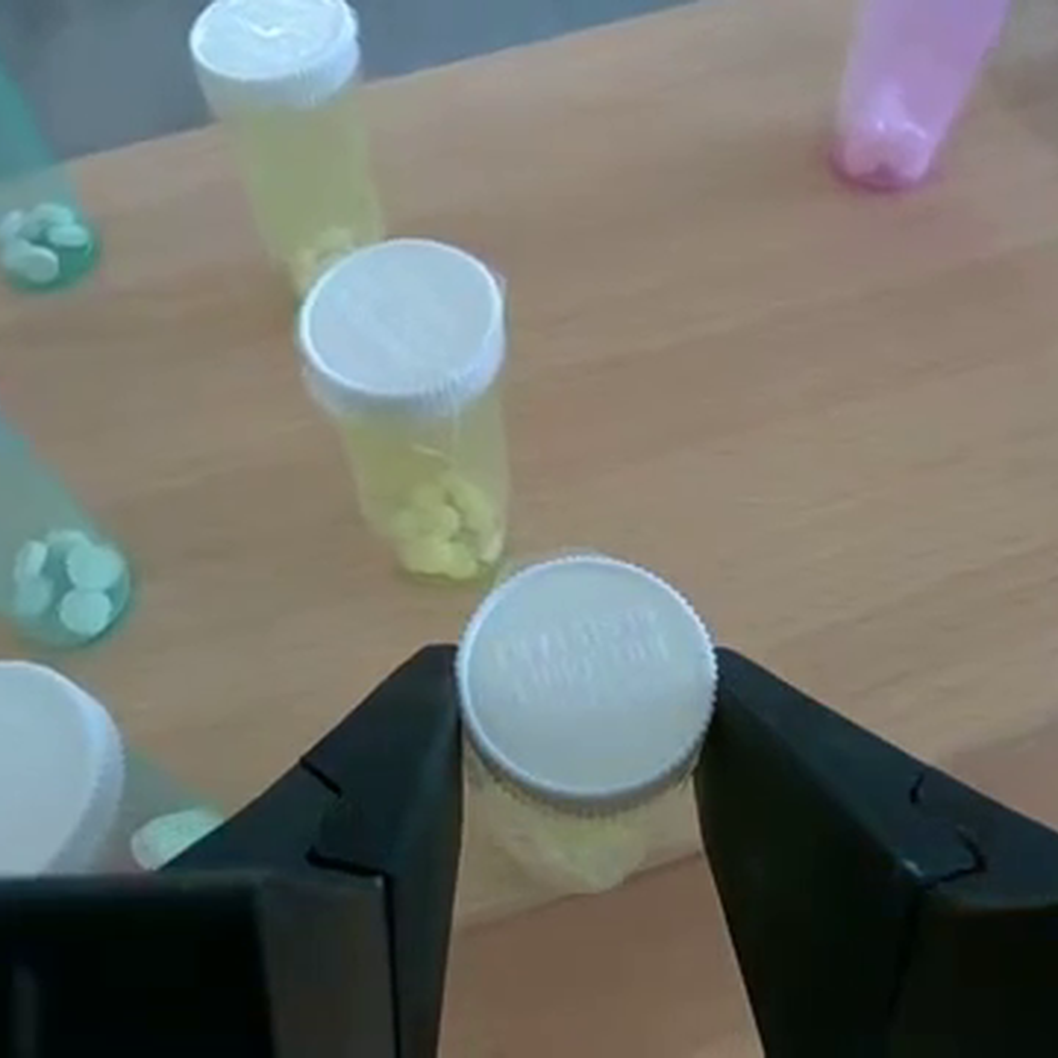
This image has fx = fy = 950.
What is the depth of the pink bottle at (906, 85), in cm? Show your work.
True span ~ 2.5 cm
Opposite edges: (845, 69), (964, 101)
Apparent span = sqrt((964 - 845)**2 + (101 - 69)**2) = 123 px
Distance from the camera = focal length * true span / apparent span = 950 * 2.5 / 123 = 19.3 cm
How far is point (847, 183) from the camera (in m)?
0.214
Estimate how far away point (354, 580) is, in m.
0.175
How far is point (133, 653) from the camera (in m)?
0.171
